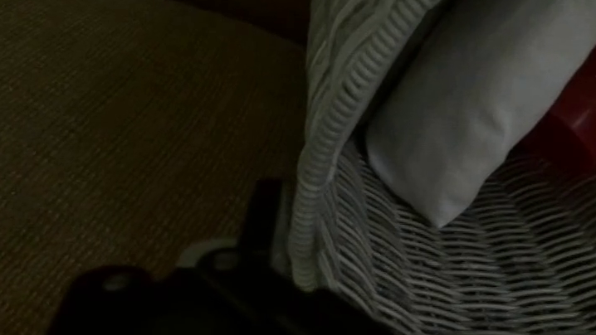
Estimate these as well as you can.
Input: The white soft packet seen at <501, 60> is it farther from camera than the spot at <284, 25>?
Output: no
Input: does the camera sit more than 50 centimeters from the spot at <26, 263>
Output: no
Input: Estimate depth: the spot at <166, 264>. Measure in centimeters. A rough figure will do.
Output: 30 centimeters
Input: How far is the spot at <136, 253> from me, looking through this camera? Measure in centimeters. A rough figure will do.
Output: 31 centimeters
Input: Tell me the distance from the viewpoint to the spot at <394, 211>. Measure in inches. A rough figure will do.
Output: 14 inches
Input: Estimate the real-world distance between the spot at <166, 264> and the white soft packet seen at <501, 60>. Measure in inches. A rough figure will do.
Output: 8 inches
